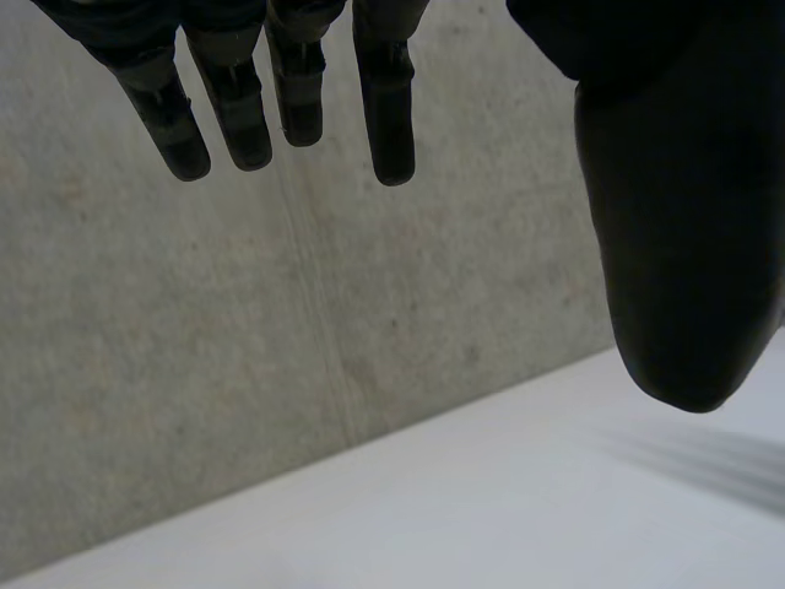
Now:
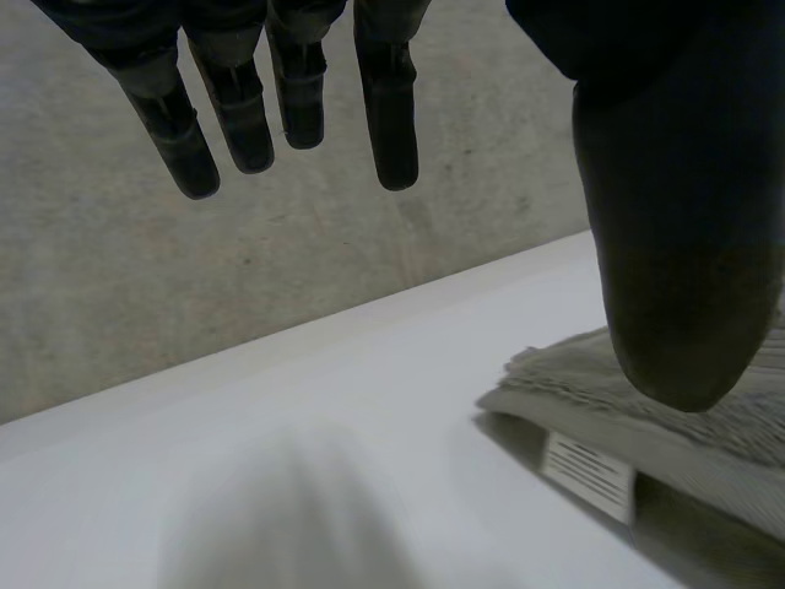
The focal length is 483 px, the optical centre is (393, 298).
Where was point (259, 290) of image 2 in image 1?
[191, 459]
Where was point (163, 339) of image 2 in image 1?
[82, 518]
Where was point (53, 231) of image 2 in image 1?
out of view
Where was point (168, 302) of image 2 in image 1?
[91, 478]
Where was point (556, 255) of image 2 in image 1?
[502, 416]
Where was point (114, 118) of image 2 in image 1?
[47, 295]
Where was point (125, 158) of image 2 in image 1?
[56, 334]
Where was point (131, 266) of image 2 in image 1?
[53, 443]
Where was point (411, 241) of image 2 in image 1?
[355, 399]
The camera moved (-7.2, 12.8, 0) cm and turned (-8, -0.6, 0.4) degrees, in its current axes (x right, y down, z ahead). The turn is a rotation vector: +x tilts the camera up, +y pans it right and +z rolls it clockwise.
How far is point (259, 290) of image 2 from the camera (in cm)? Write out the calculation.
In image 1: (191, 459)
Lens distortion: small
Without the rotation = (191, 459) rotated by (8, 0.6, -0.4) degrees = (205, 388)
Disparity in y = 388 - 290 = 98 px
Pixels from centre = 388 - 298 = 90 px
Depth = (focal length · move down - pixels from centre · move ahead) / disparity = (483 · 12.8 - 90 · 0) / 98 = (6182.4 - 0) / 98 = 6182.4 / 98 = 63.1 cm
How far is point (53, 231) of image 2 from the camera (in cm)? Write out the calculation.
In image 1: out of view, so can't triangulate
Estimated depth ≈ 53.3 cm
